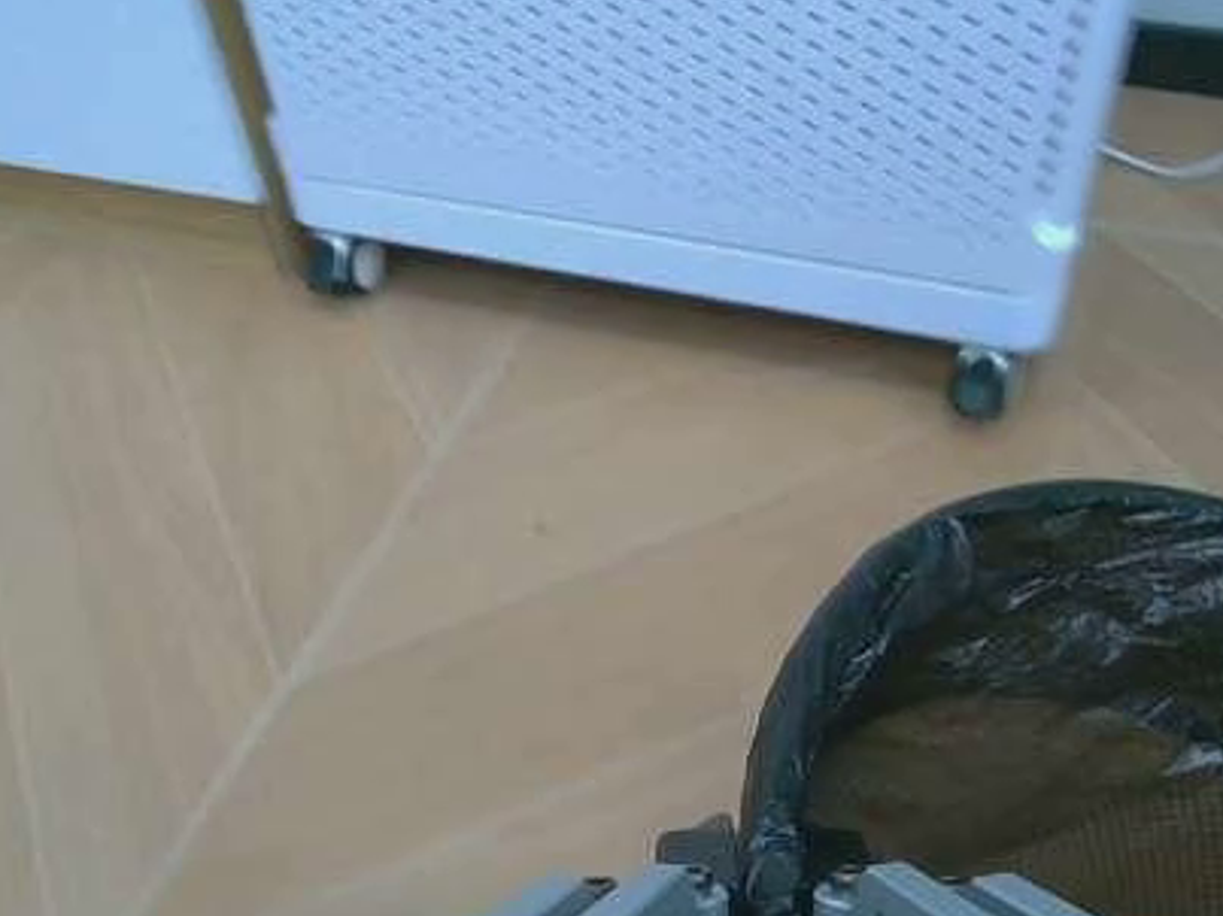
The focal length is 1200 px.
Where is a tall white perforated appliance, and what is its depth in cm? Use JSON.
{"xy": [796, 74], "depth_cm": 67.6}
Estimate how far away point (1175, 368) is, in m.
0.84
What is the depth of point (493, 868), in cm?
60.4
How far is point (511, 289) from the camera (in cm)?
91.6
